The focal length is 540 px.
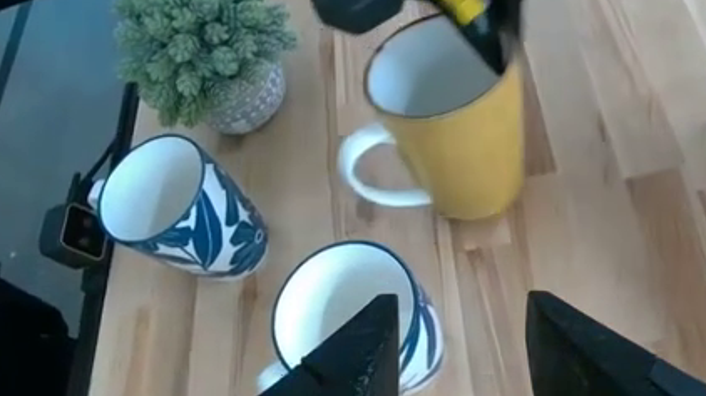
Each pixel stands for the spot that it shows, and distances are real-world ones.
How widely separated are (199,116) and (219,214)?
0.11 m

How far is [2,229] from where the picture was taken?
1990mm

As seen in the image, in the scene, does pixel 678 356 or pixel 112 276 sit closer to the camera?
pixel 678 356

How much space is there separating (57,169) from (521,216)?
2.01 meters

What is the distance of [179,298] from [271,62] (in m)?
0.22

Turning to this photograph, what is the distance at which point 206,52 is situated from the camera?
44.6cm

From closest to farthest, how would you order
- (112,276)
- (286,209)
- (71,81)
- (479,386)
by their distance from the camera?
(479,386) < (286,209) < (112,276) < (71,81)

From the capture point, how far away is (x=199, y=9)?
1.421 ft

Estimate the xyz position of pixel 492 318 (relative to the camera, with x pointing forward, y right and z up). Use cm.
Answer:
(36.6, 9.8, -8.4)

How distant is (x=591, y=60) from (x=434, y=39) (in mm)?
167

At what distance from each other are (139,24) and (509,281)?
34.3cm

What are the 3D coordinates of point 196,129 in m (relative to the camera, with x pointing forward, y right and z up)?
(0.564, -0.154, 0.068)

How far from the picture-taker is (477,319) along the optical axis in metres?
0.37

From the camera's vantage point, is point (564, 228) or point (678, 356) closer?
point (678, 356)

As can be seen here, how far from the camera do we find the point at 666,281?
33.3cm

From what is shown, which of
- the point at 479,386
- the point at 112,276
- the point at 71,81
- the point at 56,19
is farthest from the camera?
the point at 56,19

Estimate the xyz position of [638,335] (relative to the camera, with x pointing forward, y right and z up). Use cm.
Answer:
(32.5, 18.3, -8.8)

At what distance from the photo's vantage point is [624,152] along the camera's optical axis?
38.6 centimetres

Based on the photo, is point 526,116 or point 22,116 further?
point 22,116

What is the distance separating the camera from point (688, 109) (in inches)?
15.05

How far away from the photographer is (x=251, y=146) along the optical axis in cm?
52.7

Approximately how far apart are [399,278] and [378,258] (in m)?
0.02

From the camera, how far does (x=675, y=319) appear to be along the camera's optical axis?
0.32m
